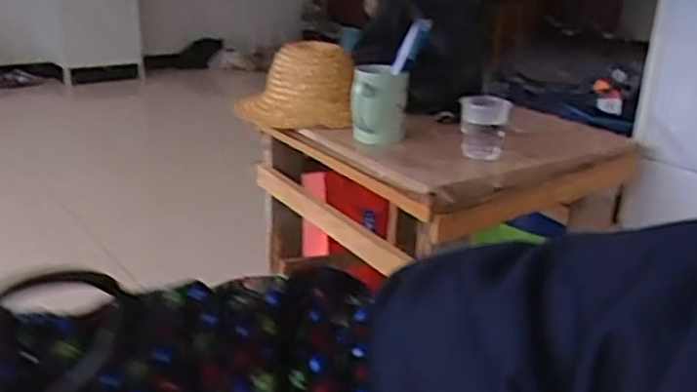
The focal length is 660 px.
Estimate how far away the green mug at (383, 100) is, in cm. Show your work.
Opposite edges: (379, 64), (379, 145)
Physical size ~ 12.2 cm
Size in the image = 145 - 64 = 81 px
Depth = focal length * physical size / size in the image = 660 * 12.2 / 81 = 99.4 cm
